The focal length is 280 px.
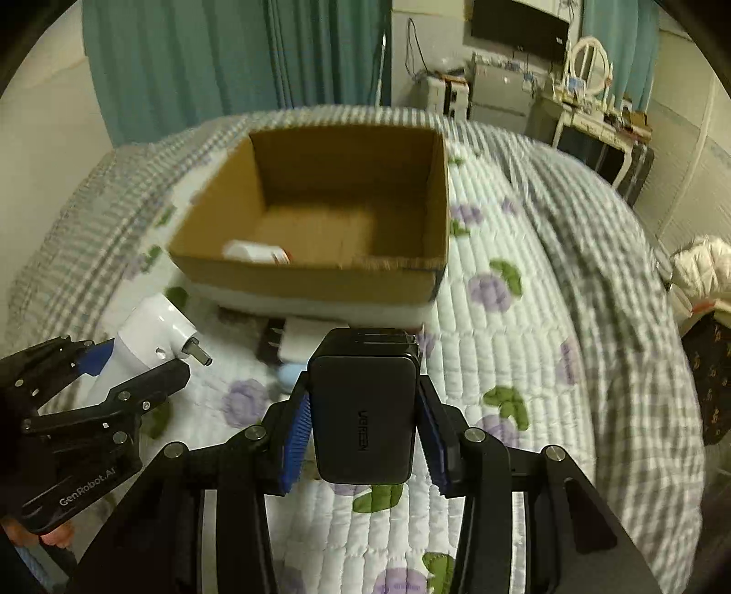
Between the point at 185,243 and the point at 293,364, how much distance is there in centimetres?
14.2

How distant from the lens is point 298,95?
5.746 ft

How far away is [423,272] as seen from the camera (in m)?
0.167

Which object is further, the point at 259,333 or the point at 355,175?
the point at 355,175

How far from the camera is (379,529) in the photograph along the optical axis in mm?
159

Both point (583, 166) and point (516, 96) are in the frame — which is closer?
point (583, 166)

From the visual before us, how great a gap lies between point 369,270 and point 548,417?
192 millimetres

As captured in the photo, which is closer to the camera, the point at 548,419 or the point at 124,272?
the point at 548,419

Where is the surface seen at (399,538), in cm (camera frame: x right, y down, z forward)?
(2.6, 16.7, 15.1)

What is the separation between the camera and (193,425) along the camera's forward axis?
0.201 m

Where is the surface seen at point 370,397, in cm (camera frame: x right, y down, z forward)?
(0.2, 3.4, 10.2)

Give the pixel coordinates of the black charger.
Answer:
(362, 411)

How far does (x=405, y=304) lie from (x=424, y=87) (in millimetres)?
1873

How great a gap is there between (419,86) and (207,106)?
1393 millimetres

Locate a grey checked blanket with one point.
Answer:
[640,320]

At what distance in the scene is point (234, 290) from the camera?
21.4 centimetres

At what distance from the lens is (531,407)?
0.195m

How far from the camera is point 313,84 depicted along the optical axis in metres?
1.692

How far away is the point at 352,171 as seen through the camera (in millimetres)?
307
